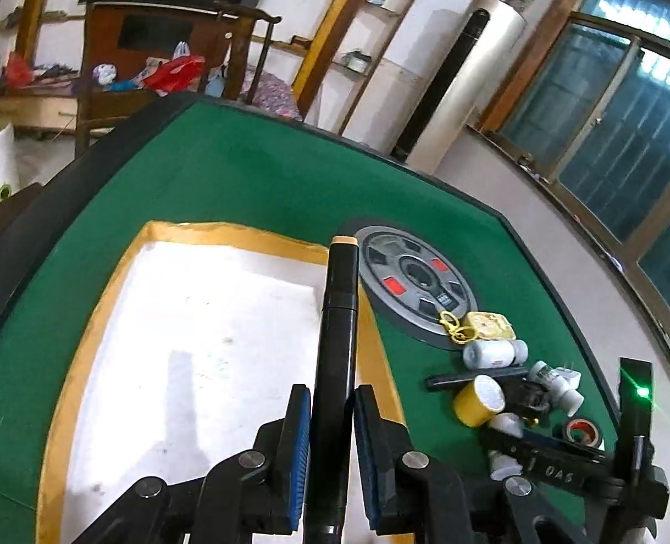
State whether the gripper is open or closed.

Closed around a black pen-like object

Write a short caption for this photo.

A robot gripper holds a black pen-like object upright over a green table with assorted small items.

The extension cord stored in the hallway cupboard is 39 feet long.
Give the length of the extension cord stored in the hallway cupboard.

The extension cord is 39 feet long.

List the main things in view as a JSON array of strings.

["robot gripper", "black pen-like object", "green table", "white board with a yellow-orange border", "round grey panel", "white bottles", "yellow roll", "roll of tape", "wooden chair", "window", "red bag"]

So how far away from us is the green table @ (252, 175) in this picture, in cm? Round it. Number only.

45

What's the range from the camera to pixel (383, 225), in cm? Round it. Number only.

50

